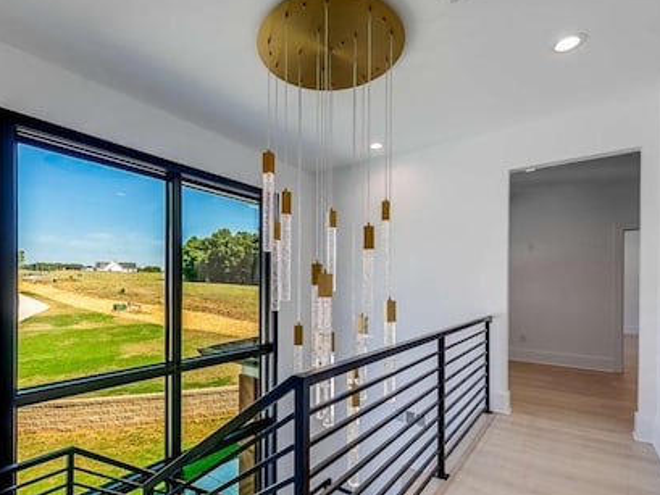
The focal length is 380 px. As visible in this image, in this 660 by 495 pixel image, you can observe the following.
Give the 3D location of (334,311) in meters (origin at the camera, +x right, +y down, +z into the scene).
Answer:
(0.04, 0.90, 5.12)

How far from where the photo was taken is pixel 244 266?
13.6ft

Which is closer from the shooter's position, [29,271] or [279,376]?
[29,271]

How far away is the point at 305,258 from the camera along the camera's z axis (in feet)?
17.0

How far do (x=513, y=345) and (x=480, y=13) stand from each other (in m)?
5.39

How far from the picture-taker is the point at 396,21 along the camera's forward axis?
223cm

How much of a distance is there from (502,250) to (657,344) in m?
1.38

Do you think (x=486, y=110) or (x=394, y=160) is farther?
(x=394, y=160)

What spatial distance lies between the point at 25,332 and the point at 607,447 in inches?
167

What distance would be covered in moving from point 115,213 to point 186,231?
675mm

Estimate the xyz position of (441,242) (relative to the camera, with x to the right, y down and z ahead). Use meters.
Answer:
(1.20, -0.02, 4.30)

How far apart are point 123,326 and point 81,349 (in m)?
0.35

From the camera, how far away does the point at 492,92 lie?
3.19m

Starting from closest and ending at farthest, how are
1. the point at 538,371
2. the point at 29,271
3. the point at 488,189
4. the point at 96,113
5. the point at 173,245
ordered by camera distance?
the point at 29,271 < the point at 96,113 < the point at 173,245 < the point at 488,189 < the point at 538,371

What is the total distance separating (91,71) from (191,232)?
56.6 inches

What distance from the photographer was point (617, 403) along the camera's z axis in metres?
4.01

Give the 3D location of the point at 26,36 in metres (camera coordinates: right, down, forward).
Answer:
(-1.80, -1.23, 2.27)

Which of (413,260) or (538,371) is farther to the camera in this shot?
(538,371)

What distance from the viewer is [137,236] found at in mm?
3077

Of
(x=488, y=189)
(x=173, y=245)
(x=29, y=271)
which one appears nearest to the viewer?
(x=29, y=271)

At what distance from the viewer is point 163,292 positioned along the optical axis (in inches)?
127

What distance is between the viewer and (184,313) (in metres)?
3.39

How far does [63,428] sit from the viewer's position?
2.46 meters
